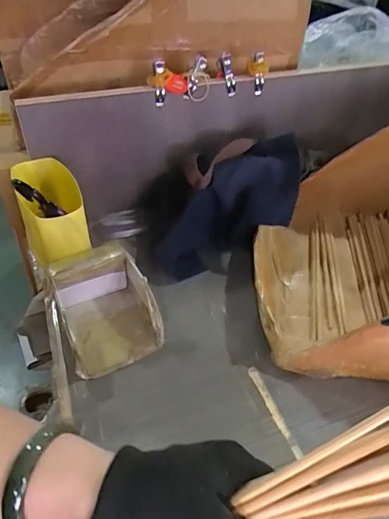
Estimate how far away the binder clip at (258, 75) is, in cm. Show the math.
Edges: (252, 56), (262, 92)
Physical size: about 5.5 cm
Size in the image = sqrt((262 - 252)^2 + (92 - 56)^2) = 37 px
Focal length: about 410 px
Depth = focal length * physical size / size in the image = 410 * 5.5 / 37 = 60.9 cm
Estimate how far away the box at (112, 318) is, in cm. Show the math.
Edges: (88, 250), (127, 365)
Physical size: about 14.6 cm
Size in the image = sqrt((127 - 88)^2 + (365 - 250)^2) = 121 px
Depth = focal length * physical size / size in the image = 410 * 14.6 / 121 = 49.5 cm
